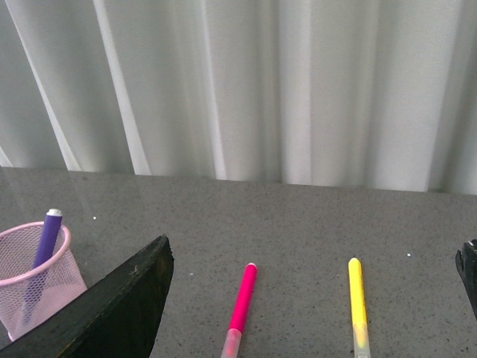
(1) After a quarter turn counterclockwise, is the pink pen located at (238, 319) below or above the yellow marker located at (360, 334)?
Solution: Below
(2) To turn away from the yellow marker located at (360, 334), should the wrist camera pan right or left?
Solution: Left
